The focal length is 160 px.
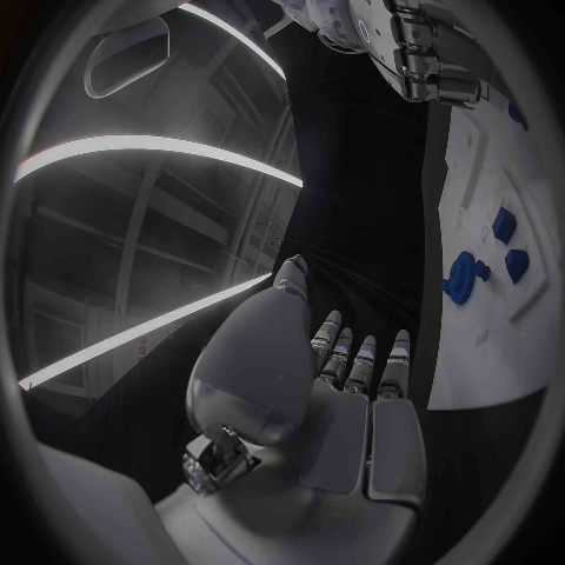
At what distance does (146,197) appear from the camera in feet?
4.584

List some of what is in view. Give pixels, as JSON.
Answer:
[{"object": "board", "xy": [494, 341]}]
